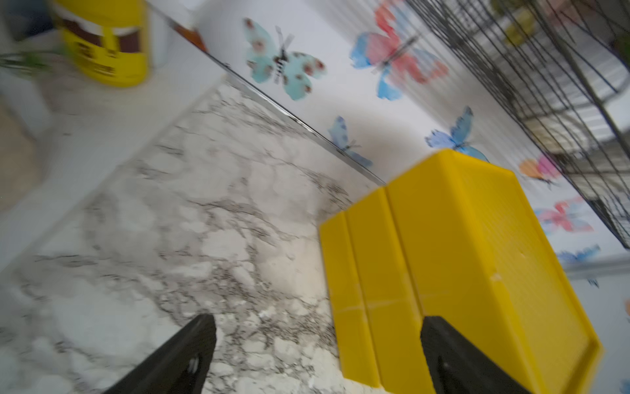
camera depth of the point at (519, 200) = 10.3in
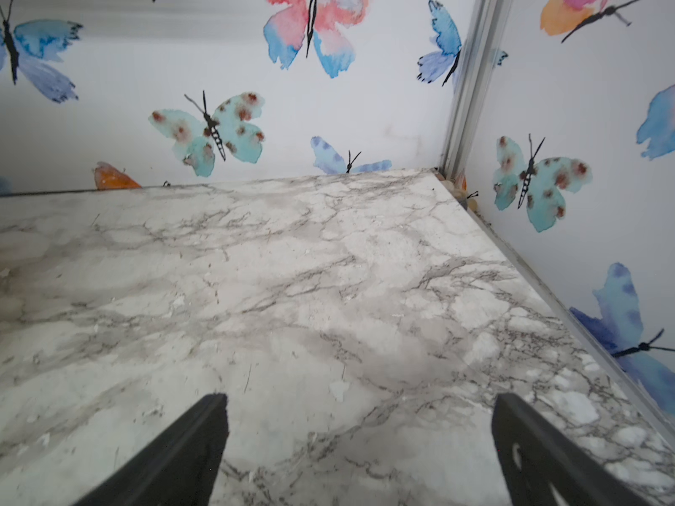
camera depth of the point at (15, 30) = 13.0in
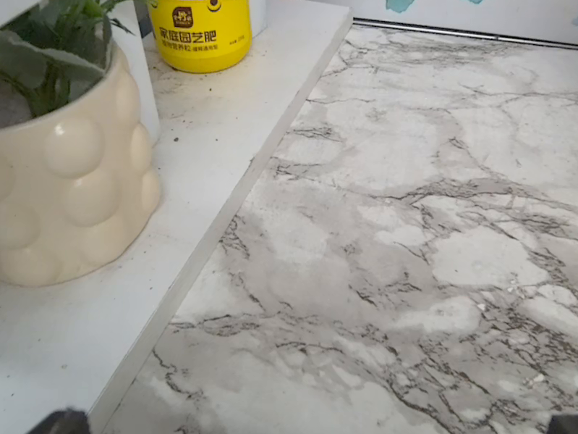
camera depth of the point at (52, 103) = 9.0in
